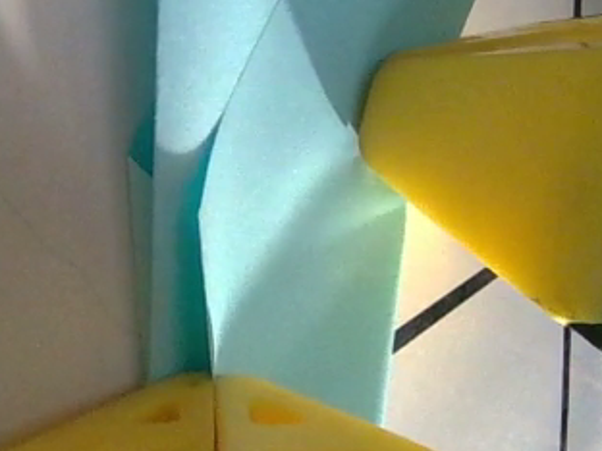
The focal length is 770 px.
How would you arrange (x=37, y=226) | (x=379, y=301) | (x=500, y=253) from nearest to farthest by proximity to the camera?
(x=37, y=226), (x=500, y=253), (x=379, y=301)

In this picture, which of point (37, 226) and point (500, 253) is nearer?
point (37, 226)

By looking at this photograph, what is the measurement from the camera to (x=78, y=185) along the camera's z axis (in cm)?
7.7

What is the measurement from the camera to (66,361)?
81mm

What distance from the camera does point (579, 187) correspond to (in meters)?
0.090

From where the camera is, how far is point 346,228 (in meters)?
0.113

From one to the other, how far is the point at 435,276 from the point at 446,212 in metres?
0.039

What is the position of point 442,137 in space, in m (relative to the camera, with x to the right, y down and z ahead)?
(0.018, -0.011, 0.101)

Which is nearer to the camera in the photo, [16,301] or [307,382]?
[16,301]

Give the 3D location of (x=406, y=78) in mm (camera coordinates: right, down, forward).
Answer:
(14, -20, 104)

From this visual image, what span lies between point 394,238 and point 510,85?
0.037 m

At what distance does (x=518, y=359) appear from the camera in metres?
0.173

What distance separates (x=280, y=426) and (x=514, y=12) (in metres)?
0.096

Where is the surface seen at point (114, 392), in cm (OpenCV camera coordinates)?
(-2.1, 1.9, 8.7)

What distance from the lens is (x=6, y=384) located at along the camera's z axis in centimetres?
7.6

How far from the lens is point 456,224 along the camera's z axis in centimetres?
10.0

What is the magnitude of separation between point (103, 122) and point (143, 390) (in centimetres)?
3.0

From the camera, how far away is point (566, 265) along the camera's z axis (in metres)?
0.091

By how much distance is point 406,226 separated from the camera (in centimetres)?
12.8

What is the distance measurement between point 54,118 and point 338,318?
5.8cm

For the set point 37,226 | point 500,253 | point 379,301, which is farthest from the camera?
point 379,301

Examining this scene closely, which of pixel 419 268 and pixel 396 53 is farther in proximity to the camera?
pixel 419 268

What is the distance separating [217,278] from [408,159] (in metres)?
0.031
